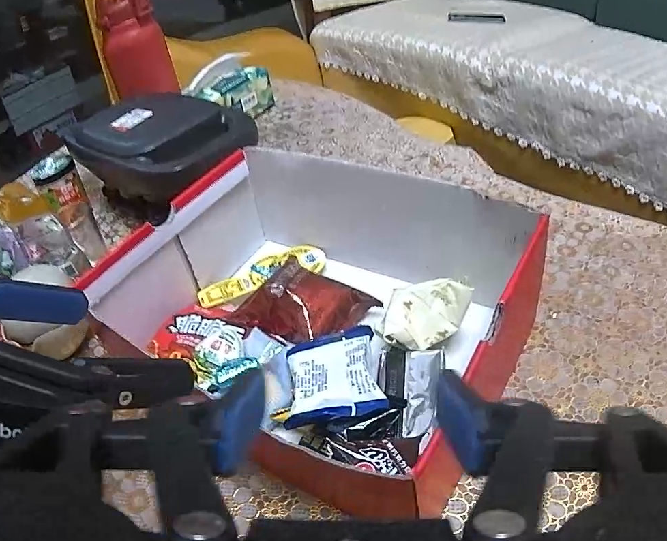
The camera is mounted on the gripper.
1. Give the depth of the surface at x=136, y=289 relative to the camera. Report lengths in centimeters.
Around 38.6 centimeters.
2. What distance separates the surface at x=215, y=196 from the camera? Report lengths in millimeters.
Around 432 millimeters.
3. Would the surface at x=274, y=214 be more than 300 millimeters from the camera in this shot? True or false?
True.
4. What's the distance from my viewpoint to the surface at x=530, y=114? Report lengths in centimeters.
Around 100.4 centimeters.
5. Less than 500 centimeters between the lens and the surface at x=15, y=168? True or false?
True.
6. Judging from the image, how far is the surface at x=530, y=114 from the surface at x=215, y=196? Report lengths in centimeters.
Around 82.3 centimeters.
